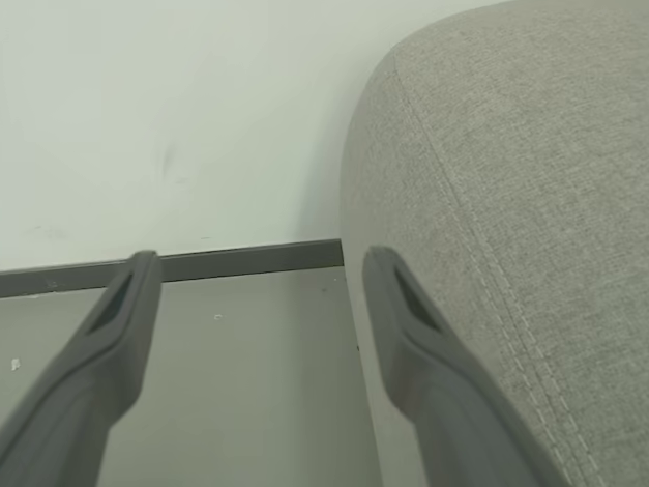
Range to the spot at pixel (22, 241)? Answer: Maybe 23.7 inches.
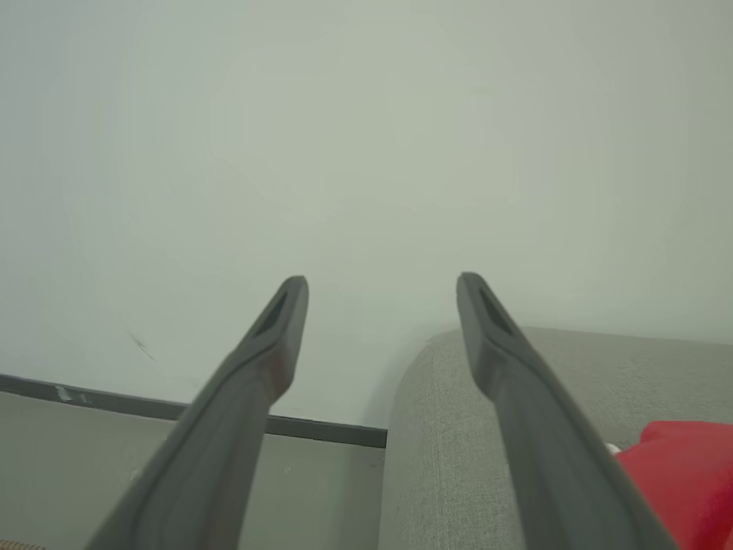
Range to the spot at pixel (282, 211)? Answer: Maybe 19.4 inches.
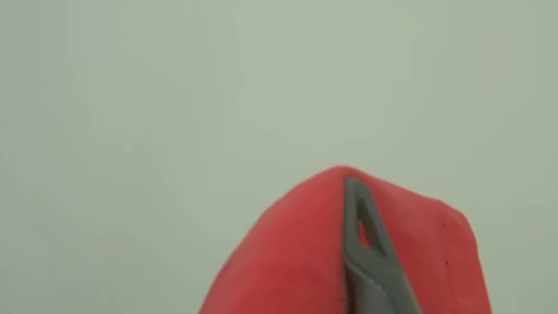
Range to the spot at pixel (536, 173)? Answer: Maybe 18.5 inches.
